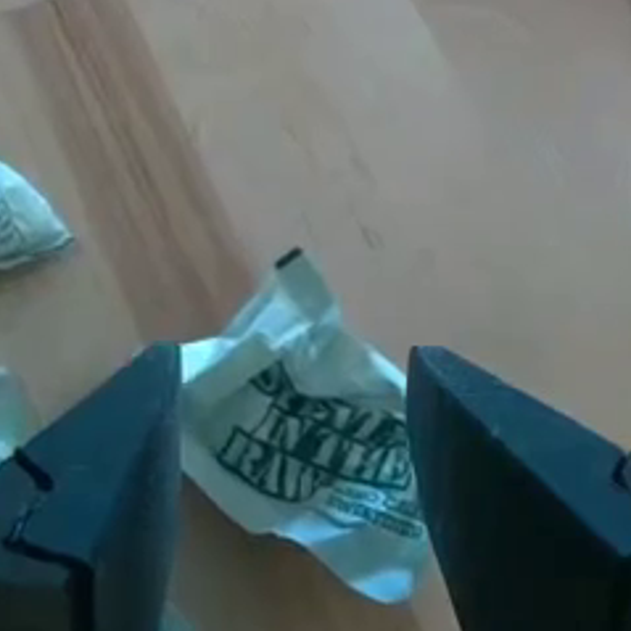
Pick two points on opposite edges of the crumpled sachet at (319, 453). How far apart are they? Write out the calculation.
Actual size ≈ 4.0 cm
Opposite edges: (220, 332), (416, 571)
Size in pixels = √((416 − 220)² + (571 − 332)²) = 309 px
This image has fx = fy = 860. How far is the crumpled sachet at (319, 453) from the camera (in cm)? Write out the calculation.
Distance from the camera = focal length × actual size / size in pixels = 860 × 4.0 / 309 = 11.1 cm
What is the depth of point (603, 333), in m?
0.13
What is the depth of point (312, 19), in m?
0.14
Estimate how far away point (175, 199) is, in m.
0.13
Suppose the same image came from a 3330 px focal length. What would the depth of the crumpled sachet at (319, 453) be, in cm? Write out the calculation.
Distance from the camera = focal length × actual size / size in pixels = 3330 × 4.0 / 309 = 43.1 cm
